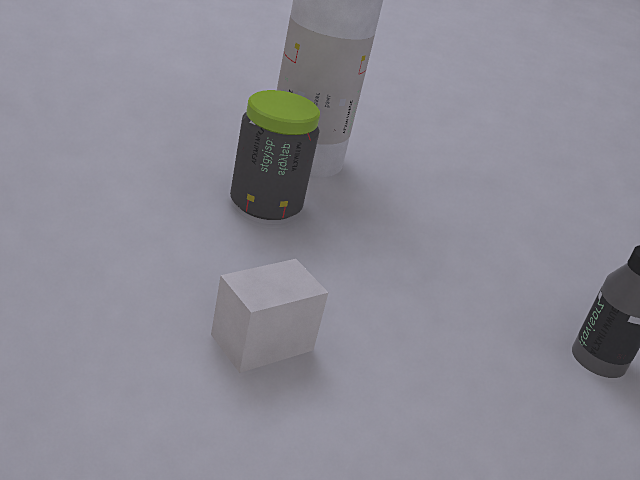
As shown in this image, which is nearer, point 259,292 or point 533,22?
point 259,292

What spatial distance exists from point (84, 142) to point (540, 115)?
66.8 cm

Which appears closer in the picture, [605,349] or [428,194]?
[605,349]

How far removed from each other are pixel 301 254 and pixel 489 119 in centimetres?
49.1

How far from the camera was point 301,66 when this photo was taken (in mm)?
758

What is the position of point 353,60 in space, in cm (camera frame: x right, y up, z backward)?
(3.3, 17.8, -75.5)

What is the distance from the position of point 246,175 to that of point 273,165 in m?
0.031

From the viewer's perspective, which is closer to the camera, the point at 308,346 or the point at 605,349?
the point at 308,346

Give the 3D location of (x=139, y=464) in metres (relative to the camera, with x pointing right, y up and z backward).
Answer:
(-0.110, -0.137, -0.464)

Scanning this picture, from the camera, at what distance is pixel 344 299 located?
25.47 inches

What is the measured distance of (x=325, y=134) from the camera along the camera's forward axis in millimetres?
792

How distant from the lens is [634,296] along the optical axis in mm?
591

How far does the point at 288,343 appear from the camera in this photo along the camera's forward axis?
0.561 meters

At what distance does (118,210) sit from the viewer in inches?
27.19

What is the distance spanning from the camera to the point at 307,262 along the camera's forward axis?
0.682 m

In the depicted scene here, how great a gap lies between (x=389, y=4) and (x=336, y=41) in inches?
31.19

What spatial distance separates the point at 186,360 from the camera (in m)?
0.547
